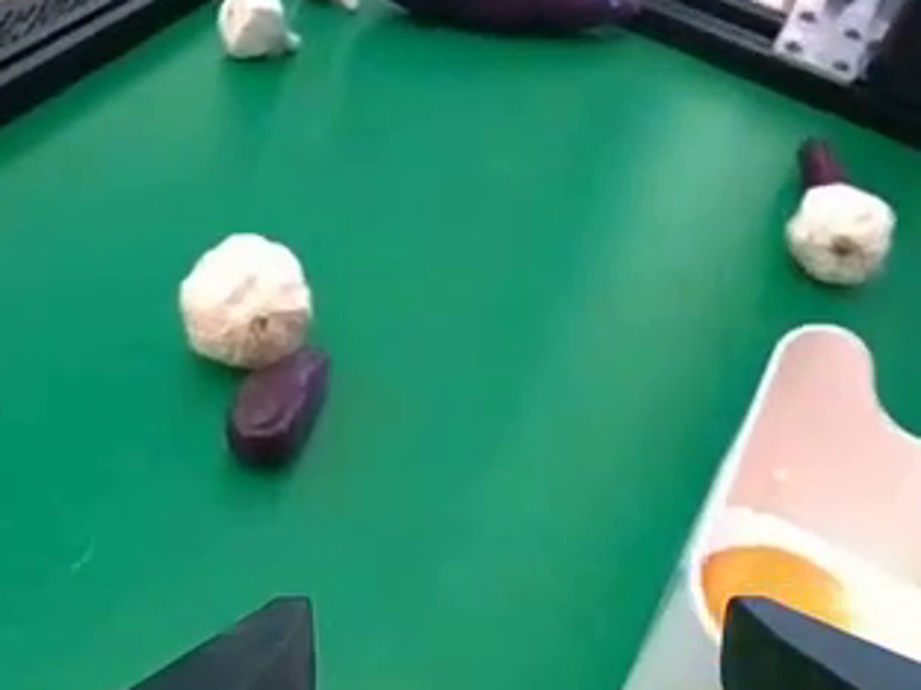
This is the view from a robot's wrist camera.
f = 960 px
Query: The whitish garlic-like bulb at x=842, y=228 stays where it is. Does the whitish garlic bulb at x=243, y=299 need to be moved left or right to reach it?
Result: right
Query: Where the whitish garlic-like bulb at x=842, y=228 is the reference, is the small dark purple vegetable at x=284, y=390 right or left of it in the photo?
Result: left
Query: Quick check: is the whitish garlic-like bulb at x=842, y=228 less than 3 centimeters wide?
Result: no
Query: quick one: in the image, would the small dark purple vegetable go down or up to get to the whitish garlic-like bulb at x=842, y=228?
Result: up
